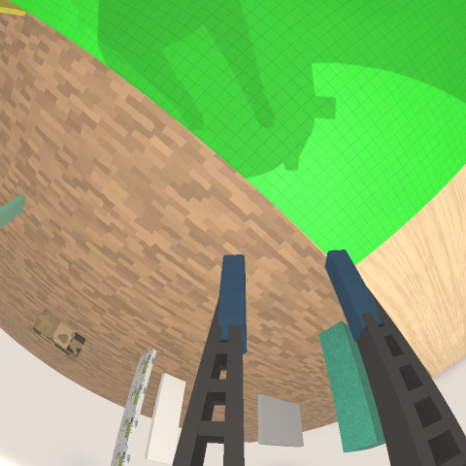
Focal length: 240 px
Before grasping the spot at (x=292, y=73), what lateral and vertical alignment move is needed? Answer in a sentence.
Answer: Move the gripper 1.4 centimetres right and 7.7 centimetres up.
Is the fingertip distance to the spot at (x=389, y=199) shorter than 26 centimetres? Return a boolean.
Answer: true
In the image seen by the wrist camera, must the arm shift upward or downward to aim at the spot at (x=421, y=256)? Tell me briefly.
Answer: Down, as the camera sees it.
How much do the fingers need to go left or right to get in line with the spot at (x=421, y=256)? Tell me briefly.
Answer: Around 15.9 centimetres right.
Determine if the end effector, advanced 4 centimetres along its pointing direction, would still be short of the spot at (x=292, y=73). Return a boolean.
Answer: true
